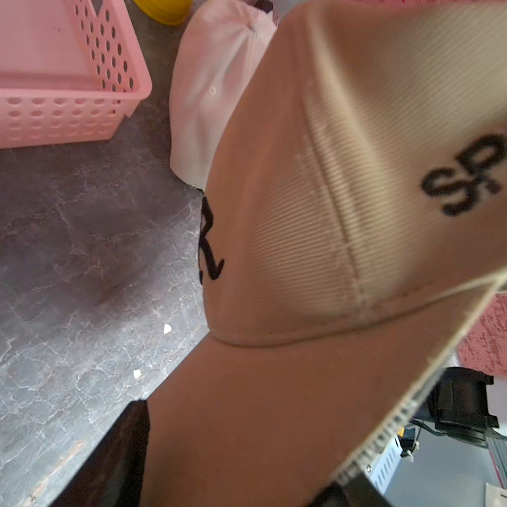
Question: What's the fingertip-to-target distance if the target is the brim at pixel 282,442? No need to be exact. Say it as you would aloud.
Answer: three centimetres

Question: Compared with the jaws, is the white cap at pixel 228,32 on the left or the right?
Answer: right

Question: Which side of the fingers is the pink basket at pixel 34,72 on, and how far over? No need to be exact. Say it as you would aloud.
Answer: left: seventeen centimetres

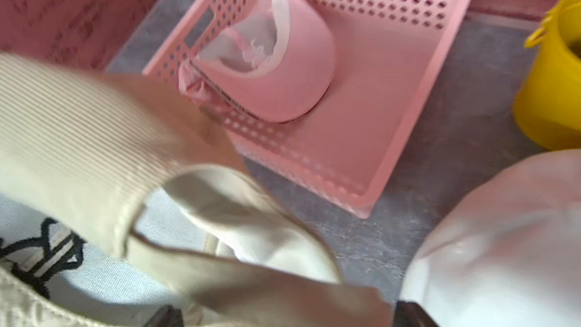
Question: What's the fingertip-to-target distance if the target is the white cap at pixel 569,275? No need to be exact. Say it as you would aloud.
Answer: nineteen centimetres

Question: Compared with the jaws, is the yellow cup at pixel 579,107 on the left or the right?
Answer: right

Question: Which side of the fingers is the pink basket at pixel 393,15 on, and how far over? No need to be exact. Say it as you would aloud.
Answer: right: fourteen centimetres

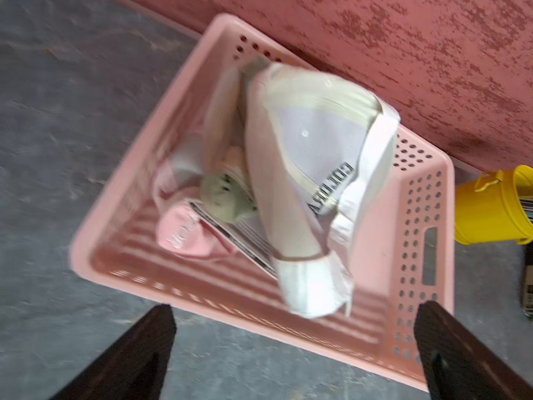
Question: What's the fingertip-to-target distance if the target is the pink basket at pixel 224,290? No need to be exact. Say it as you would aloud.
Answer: twenty centimetres

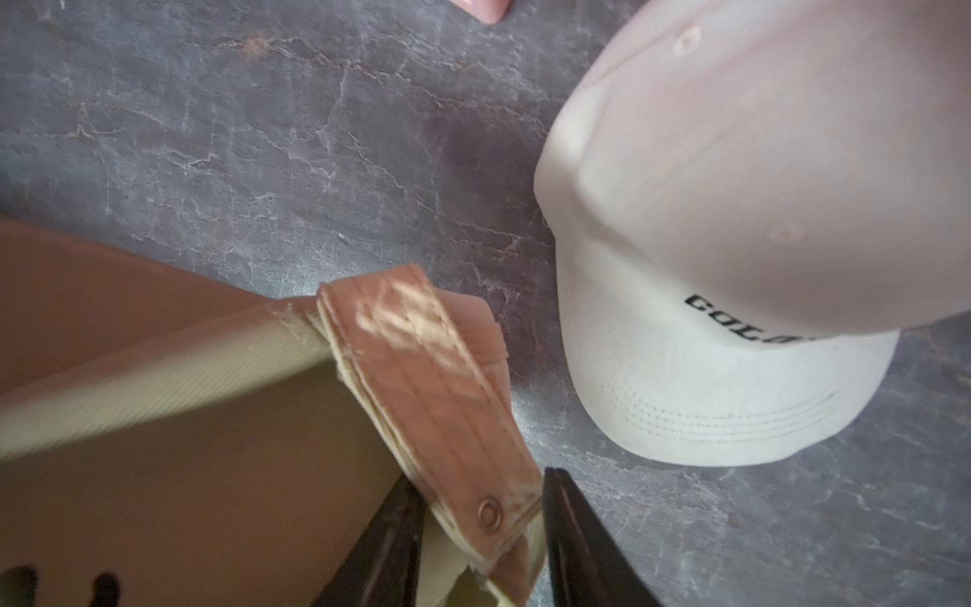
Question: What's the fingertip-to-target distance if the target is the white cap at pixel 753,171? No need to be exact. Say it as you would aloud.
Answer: eleven centimetres

